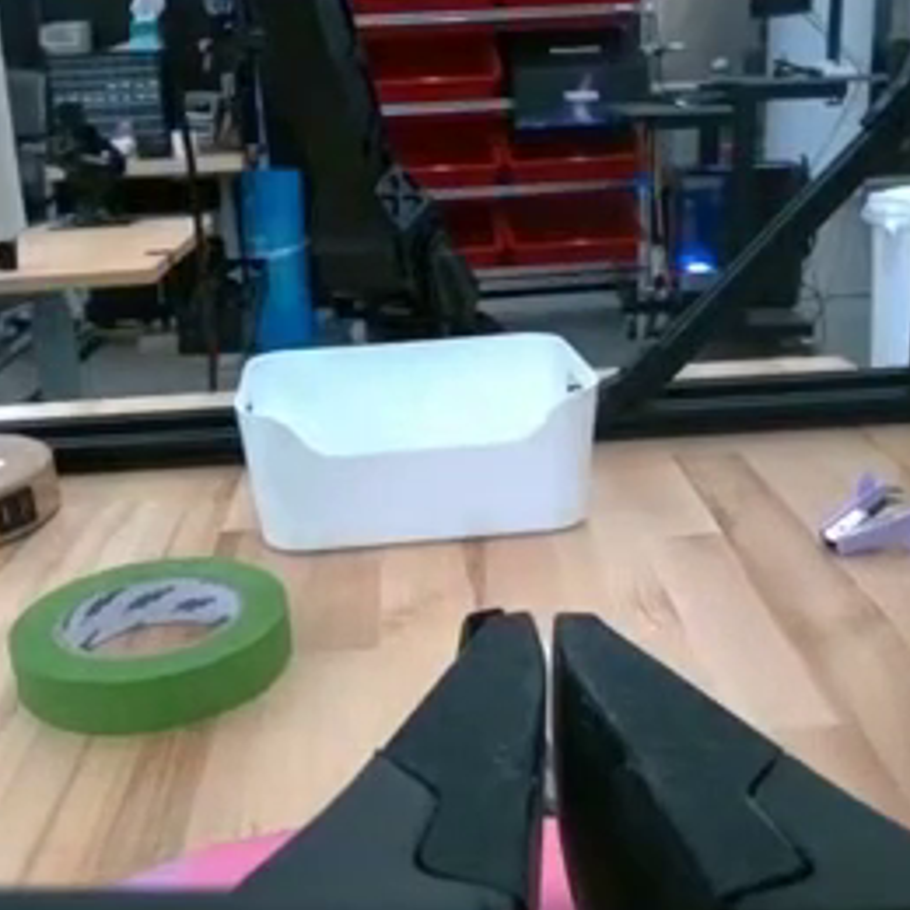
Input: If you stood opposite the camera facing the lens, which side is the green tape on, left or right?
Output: right
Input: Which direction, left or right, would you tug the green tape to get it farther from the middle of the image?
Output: left
